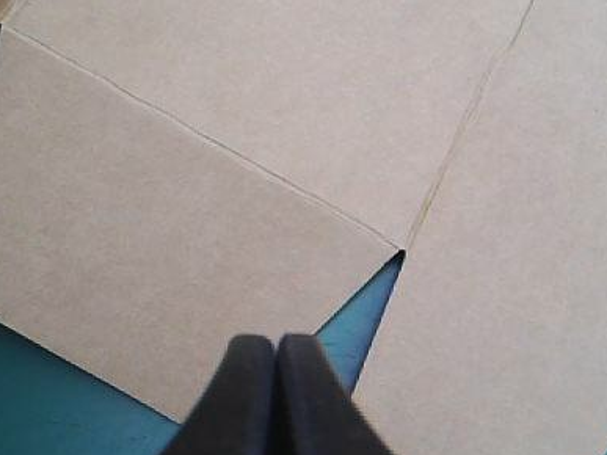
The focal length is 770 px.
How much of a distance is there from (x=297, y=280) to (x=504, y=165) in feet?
0.332

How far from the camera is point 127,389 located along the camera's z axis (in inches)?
11.18

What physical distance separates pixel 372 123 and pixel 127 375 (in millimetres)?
144

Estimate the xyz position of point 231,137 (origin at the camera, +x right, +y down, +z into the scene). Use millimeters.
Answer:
(-30, -37, 317)

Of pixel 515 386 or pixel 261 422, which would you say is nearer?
pixel 261 422

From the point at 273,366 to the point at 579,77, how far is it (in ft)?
0.935

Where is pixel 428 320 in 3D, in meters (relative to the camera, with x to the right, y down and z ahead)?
(0.048, 0.036, 0.304)

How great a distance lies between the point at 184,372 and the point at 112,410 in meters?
0.029

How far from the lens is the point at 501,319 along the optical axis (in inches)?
12.05

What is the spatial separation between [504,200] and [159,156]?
143 millimetres

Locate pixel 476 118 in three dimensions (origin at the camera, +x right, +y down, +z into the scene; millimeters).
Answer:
(74, -47, 337)

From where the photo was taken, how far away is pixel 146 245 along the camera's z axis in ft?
1.000

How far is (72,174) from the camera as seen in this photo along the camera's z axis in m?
0.311

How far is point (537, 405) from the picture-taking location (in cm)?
29.6

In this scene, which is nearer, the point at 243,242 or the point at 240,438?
the point at 240,438

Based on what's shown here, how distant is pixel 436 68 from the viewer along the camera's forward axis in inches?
13.50

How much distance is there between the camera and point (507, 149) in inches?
13.07

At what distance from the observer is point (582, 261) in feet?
1.038

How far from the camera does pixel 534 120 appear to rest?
0.339m

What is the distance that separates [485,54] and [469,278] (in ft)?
0.351
